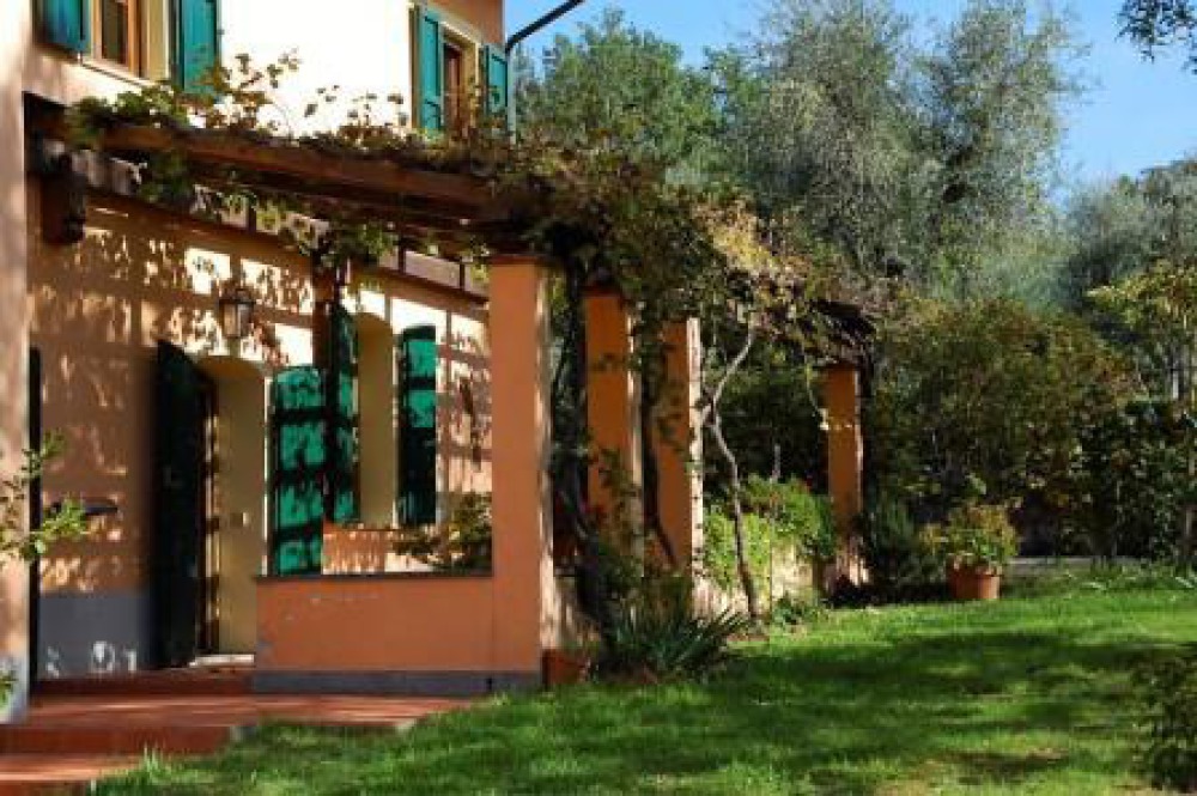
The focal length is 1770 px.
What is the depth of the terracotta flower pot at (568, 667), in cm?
1011.7
